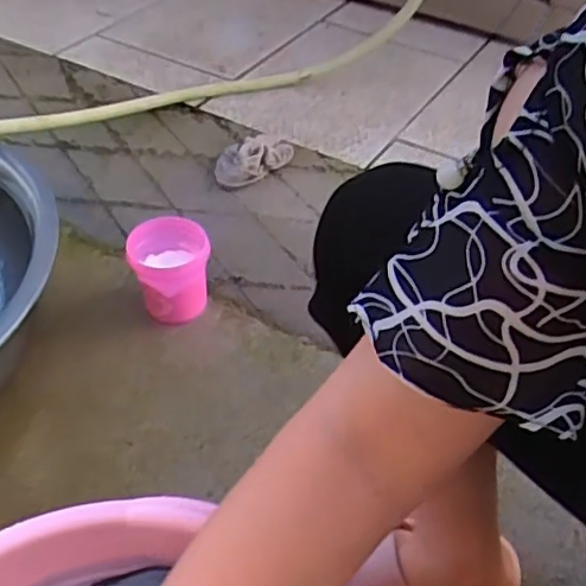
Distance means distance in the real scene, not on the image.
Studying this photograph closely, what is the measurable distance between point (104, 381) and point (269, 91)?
0.613 m

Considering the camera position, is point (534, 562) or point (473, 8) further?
point (473, 8)

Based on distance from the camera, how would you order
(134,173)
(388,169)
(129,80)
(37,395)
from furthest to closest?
1. (129,80)
2. (134,173)
3. (37,395)
4. (388,169)

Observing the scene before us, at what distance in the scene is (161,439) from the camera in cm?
78.2

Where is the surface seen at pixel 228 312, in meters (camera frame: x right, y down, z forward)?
(-0.085, 0.026, 0.933)

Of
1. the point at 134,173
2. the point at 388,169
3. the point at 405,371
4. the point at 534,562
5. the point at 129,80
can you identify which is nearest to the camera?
the point at 405,371

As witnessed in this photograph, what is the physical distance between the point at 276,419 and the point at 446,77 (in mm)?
777

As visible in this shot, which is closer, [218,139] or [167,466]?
[167,466]

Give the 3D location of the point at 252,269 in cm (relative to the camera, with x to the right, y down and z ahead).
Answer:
(-5.6, -3.1, 97.6)

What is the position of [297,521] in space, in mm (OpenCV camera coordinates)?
(2, 106, 321)

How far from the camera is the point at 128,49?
53.89 inches

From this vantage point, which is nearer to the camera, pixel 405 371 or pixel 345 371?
pixel 405 371

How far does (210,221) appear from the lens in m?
1.028

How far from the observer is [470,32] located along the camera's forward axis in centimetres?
140.8

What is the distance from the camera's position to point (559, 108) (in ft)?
0.782

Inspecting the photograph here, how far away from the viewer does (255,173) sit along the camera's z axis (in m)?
1.065

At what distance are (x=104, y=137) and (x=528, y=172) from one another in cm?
102.9

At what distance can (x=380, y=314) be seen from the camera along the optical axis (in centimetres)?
30.4

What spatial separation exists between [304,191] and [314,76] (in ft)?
0.949

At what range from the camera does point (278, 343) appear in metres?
0.896

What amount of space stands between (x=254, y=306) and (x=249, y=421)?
19.4 cm

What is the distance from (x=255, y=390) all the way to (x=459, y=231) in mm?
577

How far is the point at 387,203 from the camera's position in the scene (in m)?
0.481
